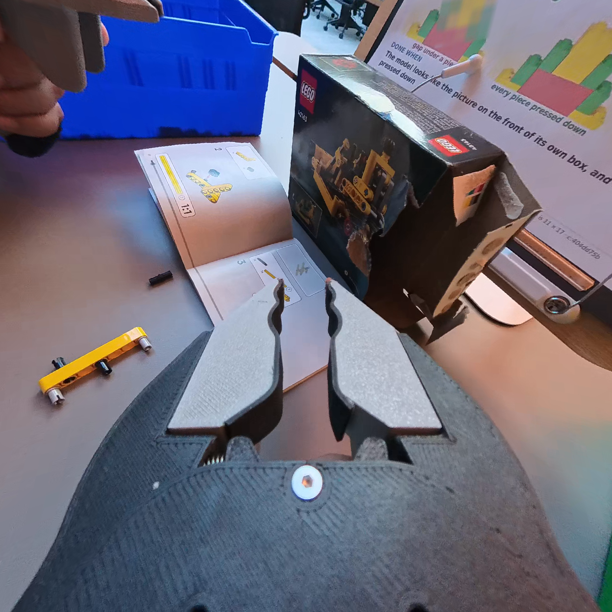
Query: What depth does the camera see the spot at 420,210 at?
Result: 14.1 centimetres
Query: Which lies at the greater depth: the instruction booklet located at 228,212 or the spot at 242,100?
Result: the spot at 242,100
Query: between the tabletop located at 83,265 and the spot at 308,553 which is further from camera
Result: the tabletop located at 83,265
Query: Please report the distance between the lens and the spot at 497,205.
Result: 13.4 centimetres
Query: 42 centimetres: is the spot at 190,203 farther than that from the camera?
Result: no
Query: From where the camera stands, is the spot at 27,13 or the spot at 99,170 closer?
Result: the spot at 27,13
